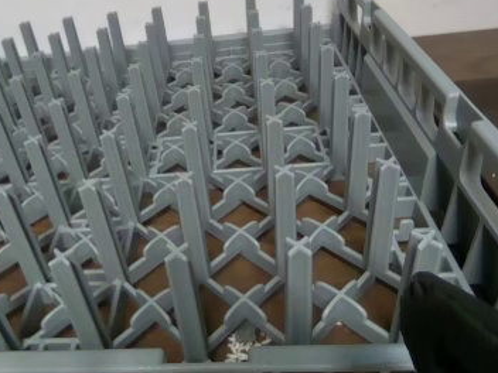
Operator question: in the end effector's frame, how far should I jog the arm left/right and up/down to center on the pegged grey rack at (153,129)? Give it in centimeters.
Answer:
3.3 to the left / 12.1 down
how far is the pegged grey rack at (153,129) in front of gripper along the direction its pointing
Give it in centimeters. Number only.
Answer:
33.1
